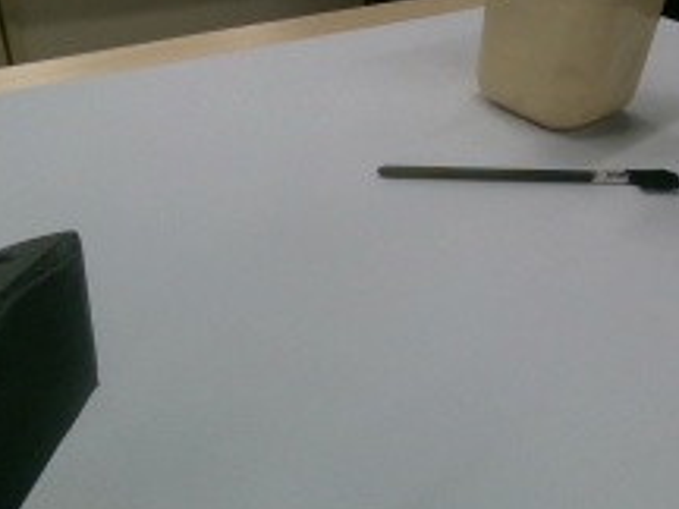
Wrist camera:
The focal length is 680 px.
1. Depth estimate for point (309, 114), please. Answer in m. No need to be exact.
Around 0.40 meters.
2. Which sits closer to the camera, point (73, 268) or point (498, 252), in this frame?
Point (73, 268).
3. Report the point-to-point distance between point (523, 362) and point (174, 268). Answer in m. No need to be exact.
Around 0.14 meters.
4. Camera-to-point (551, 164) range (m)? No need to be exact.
Around 0.37 meters.
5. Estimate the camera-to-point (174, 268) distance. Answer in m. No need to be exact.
Around 0.28 meters.
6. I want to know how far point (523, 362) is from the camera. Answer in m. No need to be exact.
Around 0.25 meters.
